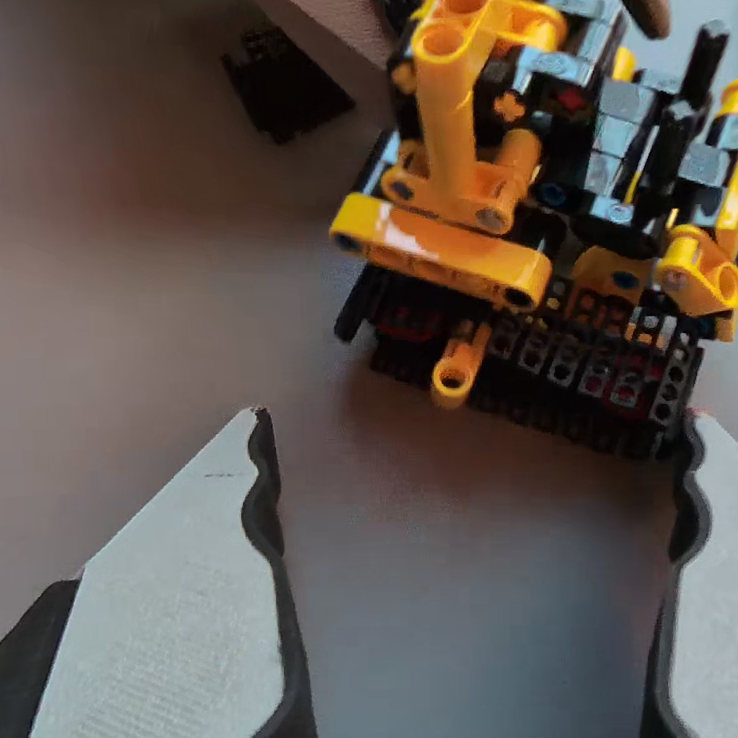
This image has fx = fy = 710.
Question: Estimate the distance between the camera and point (480, 277). Answer in centimetres.
Answer: It's roughly 12.1 centimetres from the lens.

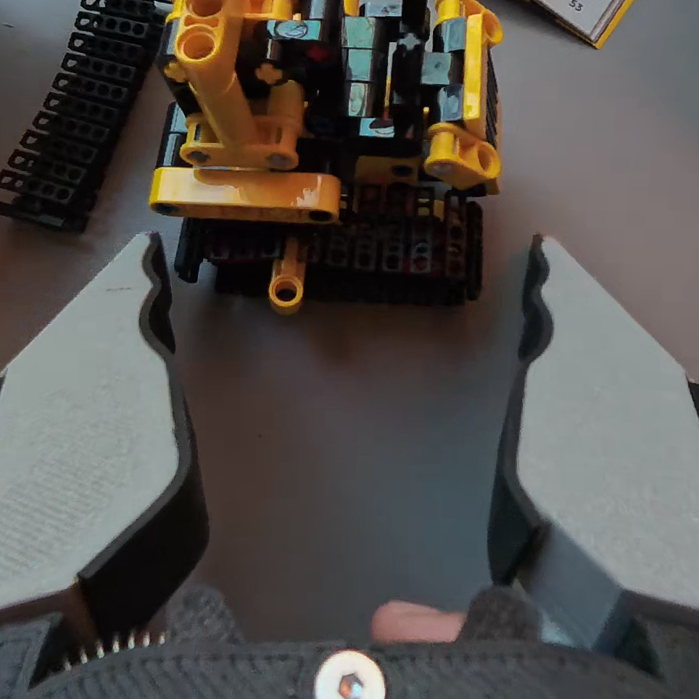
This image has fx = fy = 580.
Question: Estimate the distance between the camera and point (600, 166). Answer in centimetres.
Answer: It's roughly 15.3 centimetres from the lens.

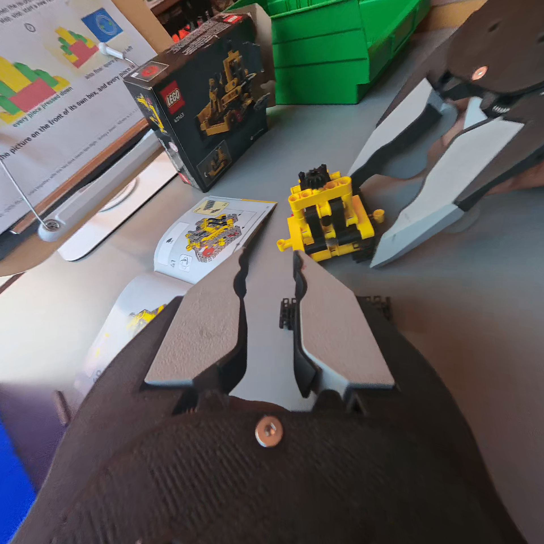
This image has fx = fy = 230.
Question: Estimate the distance between the camera and point (38, 291). Answer in centimetres.
Answer: It's roughly 29.2 centimetres from the lens.

